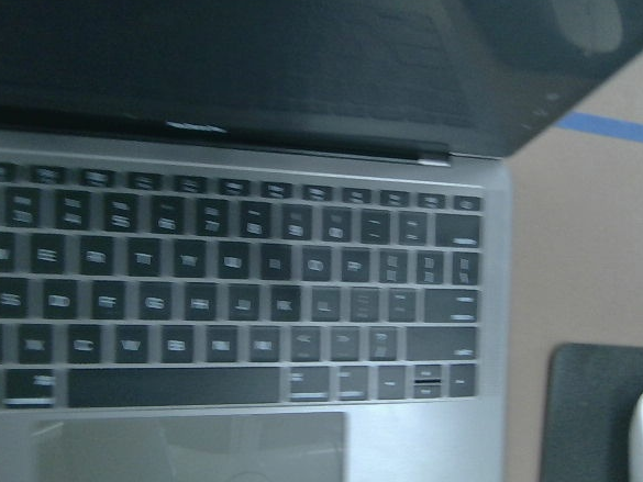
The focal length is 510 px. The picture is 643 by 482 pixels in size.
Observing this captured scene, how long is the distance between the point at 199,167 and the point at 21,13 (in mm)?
88

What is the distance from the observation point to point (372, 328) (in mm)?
246

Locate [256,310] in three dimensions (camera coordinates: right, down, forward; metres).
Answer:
(-0.030, 0.032, 0.233)

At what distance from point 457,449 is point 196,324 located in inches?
5.73

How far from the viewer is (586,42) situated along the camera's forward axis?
16.7cm

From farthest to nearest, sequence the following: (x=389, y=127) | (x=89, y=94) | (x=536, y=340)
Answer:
1. (x=536, y=340)
2. (x=389, y=127)
3. (x=89, y=94)

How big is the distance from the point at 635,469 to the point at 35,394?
308 mm

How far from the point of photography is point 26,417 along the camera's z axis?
8.38 inches

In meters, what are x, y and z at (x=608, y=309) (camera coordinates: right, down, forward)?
(0.160, 0.038, 0.286)

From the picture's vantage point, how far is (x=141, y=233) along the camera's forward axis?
221 mm

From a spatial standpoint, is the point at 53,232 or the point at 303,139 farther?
the point at 303,139

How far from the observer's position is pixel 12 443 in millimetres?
212

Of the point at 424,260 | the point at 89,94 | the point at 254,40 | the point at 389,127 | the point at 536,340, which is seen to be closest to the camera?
the point at 254,40

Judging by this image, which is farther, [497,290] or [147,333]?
[497,290]

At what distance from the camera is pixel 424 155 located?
0.251 m

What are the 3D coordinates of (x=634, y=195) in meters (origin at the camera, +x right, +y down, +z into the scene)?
(0.176, -0.025, 0.287)

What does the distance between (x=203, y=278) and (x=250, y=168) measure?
0.176 feet

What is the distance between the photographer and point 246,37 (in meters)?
0.167

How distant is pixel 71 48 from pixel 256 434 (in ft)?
0.578

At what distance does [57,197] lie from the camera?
213 millimetres

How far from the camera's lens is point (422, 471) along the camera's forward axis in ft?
0.835

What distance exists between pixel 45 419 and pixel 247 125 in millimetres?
153

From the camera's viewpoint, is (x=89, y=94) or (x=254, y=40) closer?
(x=254, y=40)
